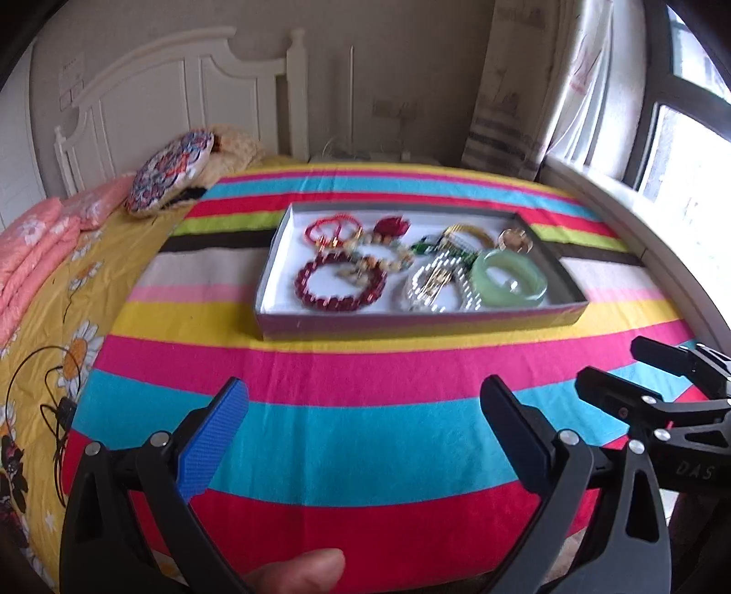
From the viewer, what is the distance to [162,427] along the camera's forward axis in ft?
0.480

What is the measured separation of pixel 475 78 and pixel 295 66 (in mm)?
715

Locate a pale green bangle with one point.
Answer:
(479,276)

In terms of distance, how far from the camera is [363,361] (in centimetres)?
19.8

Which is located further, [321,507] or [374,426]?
[374,426]

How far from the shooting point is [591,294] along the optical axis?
0.259 metres

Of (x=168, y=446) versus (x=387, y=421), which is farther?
(x=387, y=421)

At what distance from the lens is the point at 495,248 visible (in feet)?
0.957

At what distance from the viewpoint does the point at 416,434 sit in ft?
0.523

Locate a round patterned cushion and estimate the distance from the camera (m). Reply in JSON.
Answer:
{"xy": [169, 171], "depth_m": 0.622}

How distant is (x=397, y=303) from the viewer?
23.5cm

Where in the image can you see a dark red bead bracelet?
(304, 285)

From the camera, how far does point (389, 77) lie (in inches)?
33.02

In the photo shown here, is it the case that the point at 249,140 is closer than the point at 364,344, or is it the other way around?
the point at 364,344

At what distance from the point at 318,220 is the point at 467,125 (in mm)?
1063

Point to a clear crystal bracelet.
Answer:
(438, 283)

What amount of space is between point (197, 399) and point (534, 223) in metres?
0.477

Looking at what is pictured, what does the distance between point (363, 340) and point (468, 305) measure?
3.85 inches

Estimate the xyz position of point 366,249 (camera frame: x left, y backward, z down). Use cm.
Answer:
(-0.2, -28.8, -5.3)

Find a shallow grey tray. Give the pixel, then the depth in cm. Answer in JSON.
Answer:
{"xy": [411, 322], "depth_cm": 19.5}

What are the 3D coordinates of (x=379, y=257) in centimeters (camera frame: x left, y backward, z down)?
(-1.5, -27.9, -4.3)

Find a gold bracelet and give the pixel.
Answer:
(470,230)

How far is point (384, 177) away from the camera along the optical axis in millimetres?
451
